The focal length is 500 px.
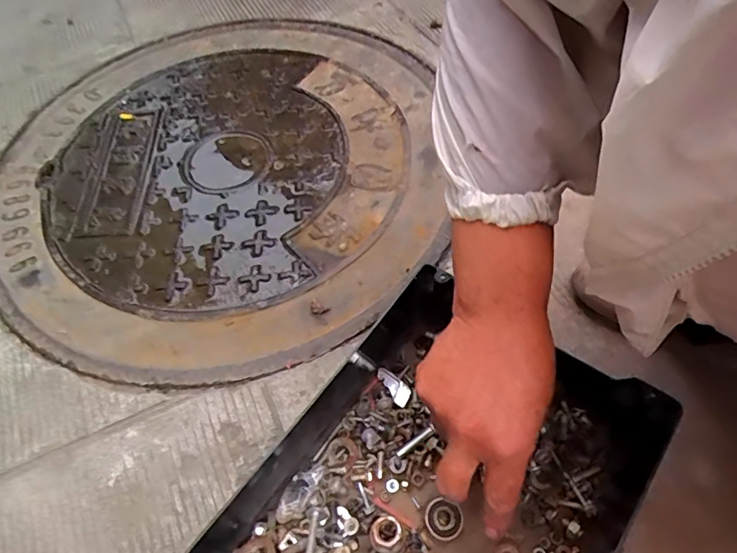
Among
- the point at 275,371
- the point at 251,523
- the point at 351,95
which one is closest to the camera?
the point at 251,523

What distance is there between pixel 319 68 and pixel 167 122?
0.219 meters

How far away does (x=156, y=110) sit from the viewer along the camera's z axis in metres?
0.677

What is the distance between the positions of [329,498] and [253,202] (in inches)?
13.40

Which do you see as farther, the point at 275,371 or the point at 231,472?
the point at 275,371

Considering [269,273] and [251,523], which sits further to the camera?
[269,273]

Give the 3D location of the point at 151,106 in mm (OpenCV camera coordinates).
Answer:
(-295, -231, 683)

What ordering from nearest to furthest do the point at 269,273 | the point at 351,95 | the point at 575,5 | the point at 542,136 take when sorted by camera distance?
1. the point at 575,5
2. the point at 542,136
3. the point at 269,273
4. the point at 351,95

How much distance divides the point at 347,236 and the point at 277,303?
4.16 inches

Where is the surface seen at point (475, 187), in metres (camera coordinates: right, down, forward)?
(0.063, -0.052, 0.296)

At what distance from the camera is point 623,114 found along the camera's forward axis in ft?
0.623

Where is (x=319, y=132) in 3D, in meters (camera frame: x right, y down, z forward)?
(-0.062, -0.183, 0.641)

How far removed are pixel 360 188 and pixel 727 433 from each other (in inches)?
16.70

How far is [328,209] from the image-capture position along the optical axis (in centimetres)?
57.1

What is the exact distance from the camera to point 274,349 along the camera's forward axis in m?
0.485

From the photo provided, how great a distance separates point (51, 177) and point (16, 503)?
1.267 ft

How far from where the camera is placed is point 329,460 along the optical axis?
412mm

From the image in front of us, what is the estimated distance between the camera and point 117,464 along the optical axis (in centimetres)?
42.8

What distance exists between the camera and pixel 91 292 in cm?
52.7

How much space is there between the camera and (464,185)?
0.978 feet

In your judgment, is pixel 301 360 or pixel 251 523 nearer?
pixel 251 523

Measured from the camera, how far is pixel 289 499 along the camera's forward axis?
38.6 cm

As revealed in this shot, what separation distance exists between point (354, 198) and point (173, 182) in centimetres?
22.4
